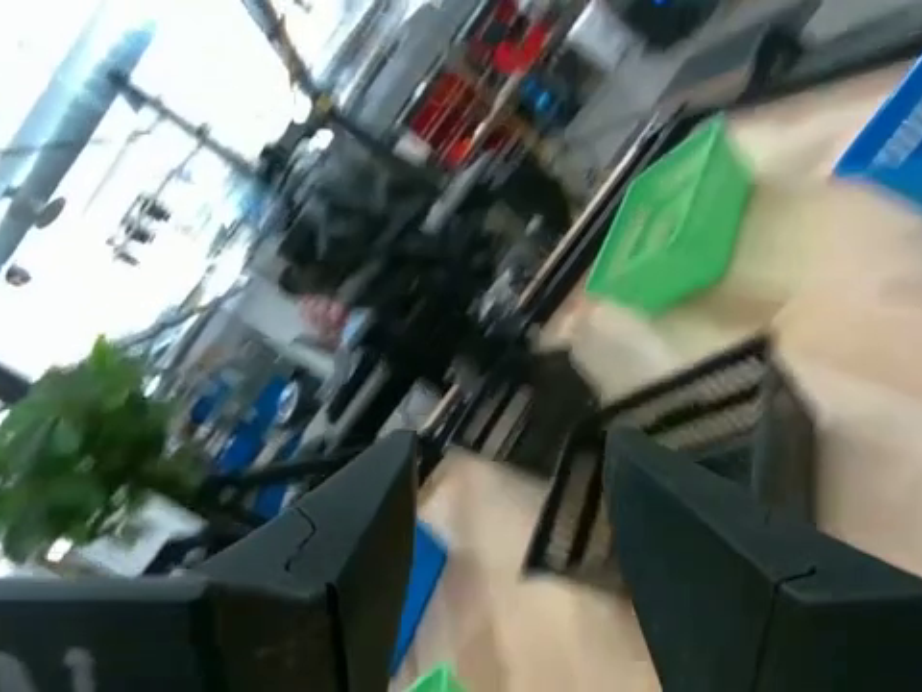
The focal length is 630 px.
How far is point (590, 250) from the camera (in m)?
0.79
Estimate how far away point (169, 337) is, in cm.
383.3
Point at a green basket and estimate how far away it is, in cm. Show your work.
Position in the image: (667, 250)
Endpoints: (641, 310), (723, 123)
Size in pixels = sqrt((723 - 641)**2 + (310 - 123)**2) = 204 px
Actual size ~ 16.4 cm
Depth = focal length * actual size / size in pixels = 630 * 16.4 / 204 = 50.6 cm
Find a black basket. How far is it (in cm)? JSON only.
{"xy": [723, 412], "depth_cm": 33.5}
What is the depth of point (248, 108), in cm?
378.1
